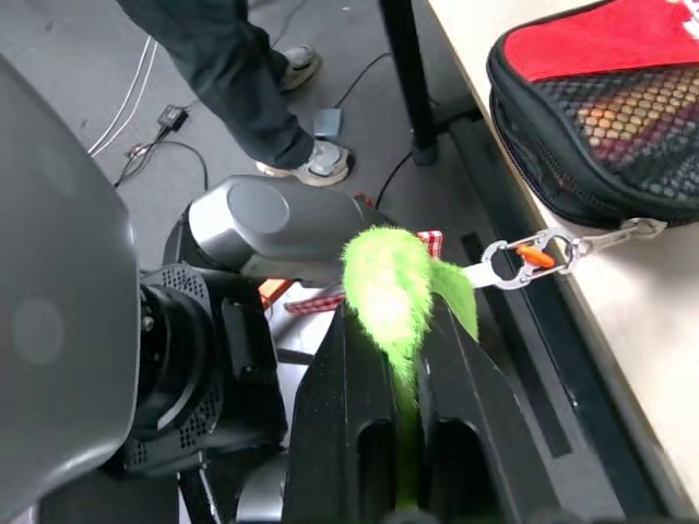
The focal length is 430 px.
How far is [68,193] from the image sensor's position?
0.11 m

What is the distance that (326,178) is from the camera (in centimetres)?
113.4

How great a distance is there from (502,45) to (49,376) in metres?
0.23

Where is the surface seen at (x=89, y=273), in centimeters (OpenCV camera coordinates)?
(-6.7, 0.3, 11.3)

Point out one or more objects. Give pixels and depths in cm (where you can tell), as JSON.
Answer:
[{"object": "fuzzy green tag", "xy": [389, 287], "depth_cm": 7.5}, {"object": "metal clip", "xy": [523, 258]}]

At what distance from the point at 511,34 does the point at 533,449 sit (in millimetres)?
218

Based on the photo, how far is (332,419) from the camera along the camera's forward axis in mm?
61

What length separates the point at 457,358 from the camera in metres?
0.07

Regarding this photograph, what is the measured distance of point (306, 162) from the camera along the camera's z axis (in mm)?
1114

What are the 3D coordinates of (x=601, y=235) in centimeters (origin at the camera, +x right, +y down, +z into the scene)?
(11.9, -1.2, 19.8)

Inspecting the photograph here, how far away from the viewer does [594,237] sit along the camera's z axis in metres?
0.19

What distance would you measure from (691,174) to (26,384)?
23.6 centimetres

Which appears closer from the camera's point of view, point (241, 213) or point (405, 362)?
point (405, 362)

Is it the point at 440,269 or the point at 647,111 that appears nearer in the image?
the point at 440,269

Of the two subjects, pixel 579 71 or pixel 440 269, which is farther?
pixel 579 71

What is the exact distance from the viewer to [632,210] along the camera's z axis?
17.9 cm

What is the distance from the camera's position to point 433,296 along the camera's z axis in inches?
3.16

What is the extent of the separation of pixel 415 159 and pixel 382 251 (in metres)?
1.13
